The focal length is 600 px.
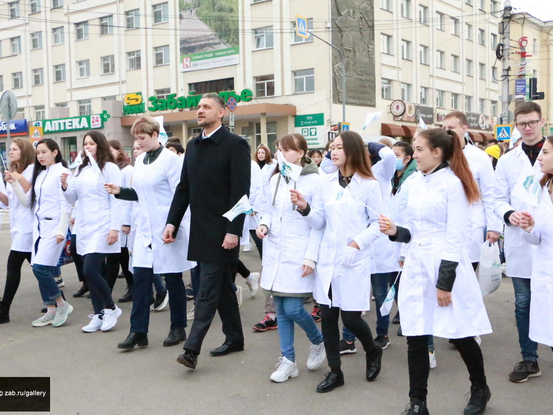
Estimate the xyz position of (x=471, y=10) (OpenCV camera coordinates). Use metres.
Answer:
(13.90, -14.05, 43.02)

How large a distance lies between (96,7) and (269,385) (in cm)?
4026

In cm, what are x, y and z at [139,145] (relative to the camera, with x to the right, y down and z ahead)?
(-134, -61, 586)

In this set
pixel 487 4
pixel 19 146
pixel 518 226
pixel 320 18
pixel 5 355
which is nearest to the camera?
pixel 518 226

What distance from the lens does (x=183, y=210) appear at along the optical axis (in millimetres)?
5298

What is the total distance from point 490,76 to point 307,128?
20.5 metres

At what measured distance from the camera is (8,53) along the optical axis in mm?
44834

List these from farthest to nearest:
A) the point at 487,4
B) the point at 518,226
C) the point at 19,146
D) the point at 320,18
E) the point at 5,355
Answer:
the point at 487,4 → the point at 320,18 → the point at 19,146 → the point at 5,355 → the point at 518,226

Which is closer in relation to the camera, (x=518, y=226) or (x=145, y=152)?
(x=518, y=226)

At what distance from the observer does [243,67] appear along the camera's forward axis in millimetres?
34361

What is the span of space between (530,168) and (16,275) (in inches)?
209

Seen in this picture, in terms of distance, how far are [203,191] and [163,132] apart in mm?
1716

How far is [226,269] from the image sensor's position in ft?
16.9

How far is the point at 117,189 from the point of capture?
568cm

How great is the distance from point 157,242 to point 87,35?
3910 centimetres

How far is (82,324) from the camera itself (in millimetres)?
6615

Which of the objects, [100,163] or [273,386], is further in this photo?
[100,163]

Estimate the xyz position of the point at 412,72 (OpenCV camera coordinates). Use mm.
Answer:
(8405, -8343, 37384)

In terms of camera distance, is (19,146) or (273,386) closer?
(273,386)

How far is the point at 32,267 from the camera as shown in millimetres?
6307

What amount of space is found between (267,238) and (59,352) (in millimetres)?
2314

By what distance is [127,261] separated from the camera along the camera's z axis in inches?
321

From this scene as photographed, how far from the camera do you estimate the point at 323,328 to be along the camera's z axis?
4.44 m
